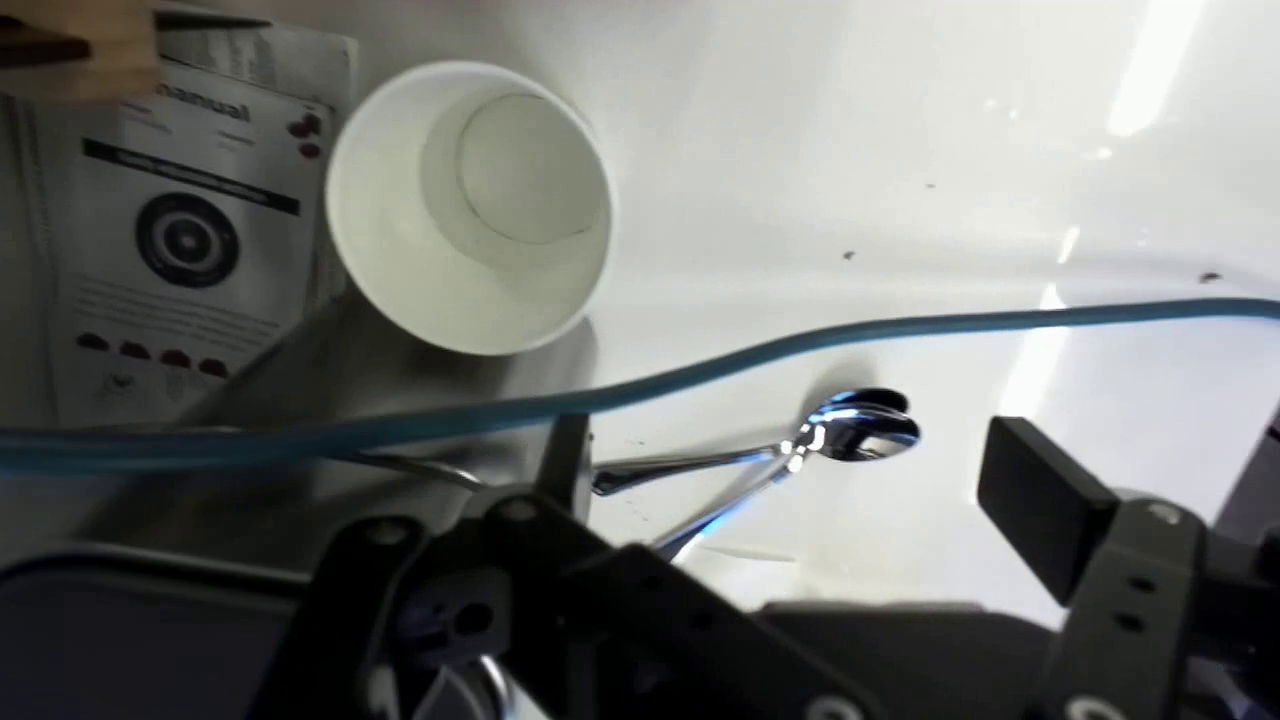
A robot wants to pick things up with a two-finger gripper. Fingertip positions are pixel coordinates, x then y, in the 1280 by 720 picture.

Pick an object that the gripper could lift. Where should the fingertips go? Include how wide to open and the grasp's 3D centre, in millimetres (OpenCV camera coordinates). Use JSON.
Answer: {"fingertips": [[826, 274], [826, 363]], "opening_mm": 42, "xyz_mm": [81, -19, 327]}

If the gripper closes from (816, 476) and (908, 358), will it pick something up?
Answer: No

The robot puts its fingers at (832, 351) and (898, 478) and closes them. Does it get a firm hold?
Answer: Yes

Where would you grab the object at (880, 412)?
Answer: [[836, 355], [883, 479]]

